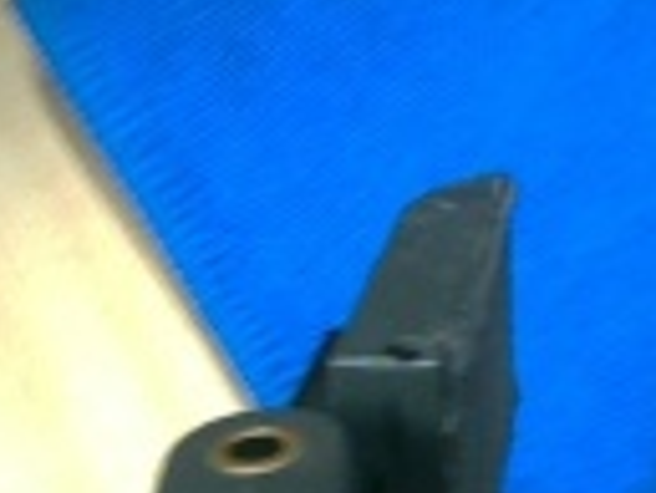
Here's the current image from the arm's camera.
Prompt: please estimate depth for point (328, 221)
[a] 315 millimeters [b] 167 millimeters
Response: [b] 167 millimeters

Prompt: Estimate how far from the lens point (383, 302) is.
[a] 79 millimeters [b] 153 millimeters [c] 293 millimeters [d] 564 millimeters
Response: [a] 79 millimeters

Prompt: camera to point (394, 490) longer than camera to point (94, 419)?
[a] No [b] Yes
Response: [a] No

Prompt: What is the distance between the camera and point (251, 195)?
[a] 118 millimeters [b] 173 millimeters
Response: [b] 173 millimeters

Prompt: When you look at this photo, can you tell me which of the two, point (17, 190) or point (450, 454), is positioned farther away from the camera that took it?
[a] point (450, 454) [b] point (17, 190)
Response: [b] point (17, 190)

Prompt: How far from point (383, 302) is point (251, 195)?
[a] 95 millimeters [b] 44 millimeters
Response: [a] 95 millimeters

